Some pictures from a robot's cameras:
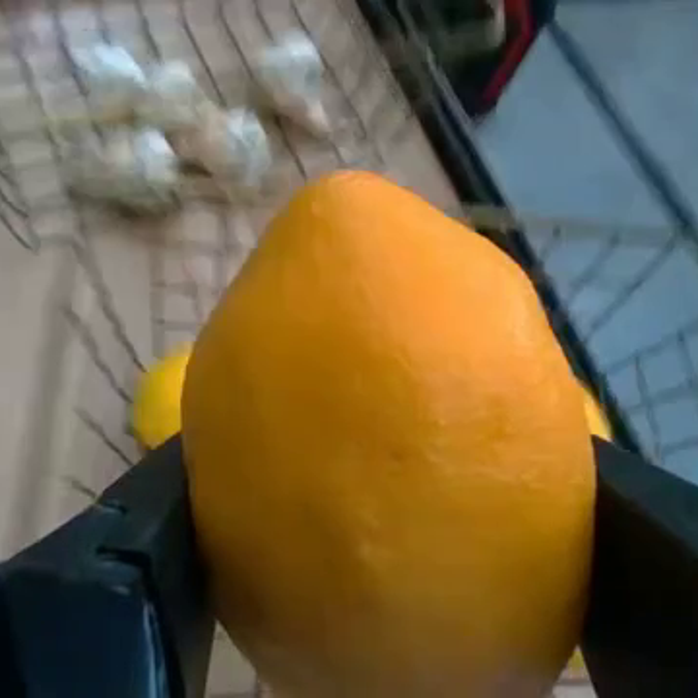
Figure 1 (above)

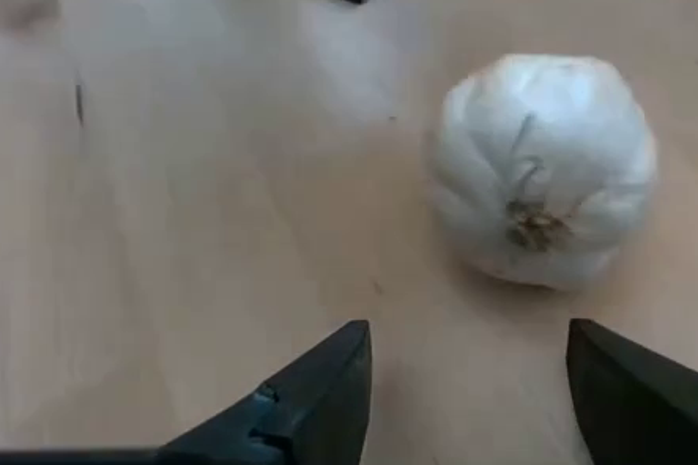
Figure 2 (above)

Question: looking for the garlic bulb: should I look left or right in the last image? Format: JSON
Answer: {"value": "right"}

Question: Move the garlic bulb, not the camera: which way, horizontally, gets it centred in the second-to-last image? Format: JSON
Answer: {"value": "right"}

